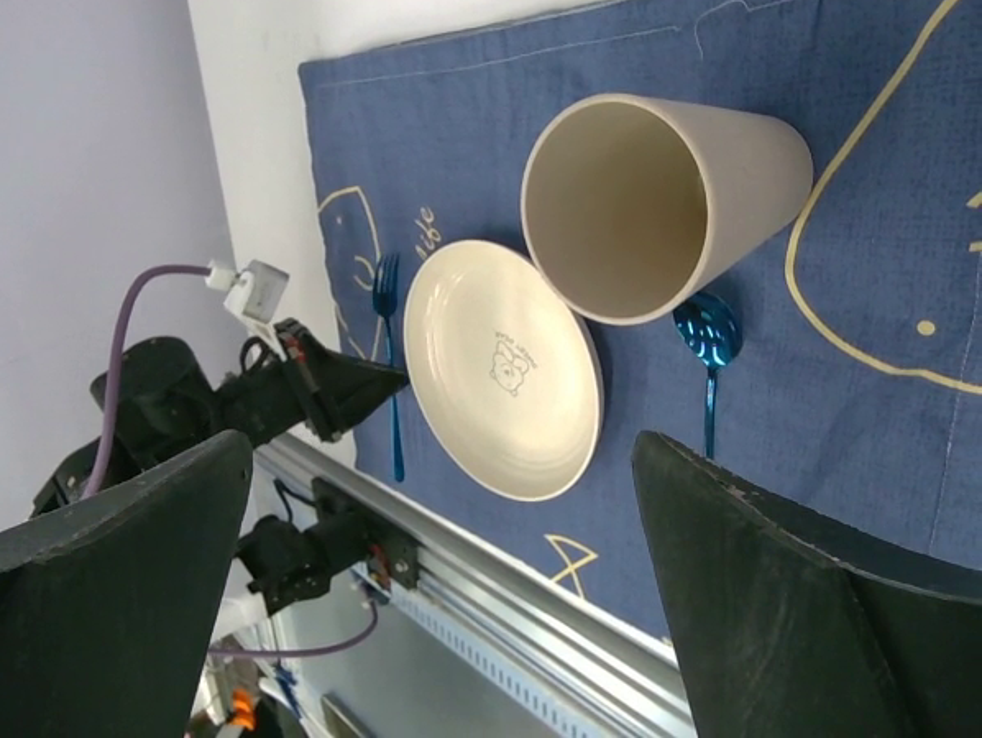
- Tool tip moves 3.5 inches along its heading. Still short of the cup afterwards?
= yes
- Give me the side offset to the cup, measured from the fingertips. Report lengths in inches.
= 4.0 to the right
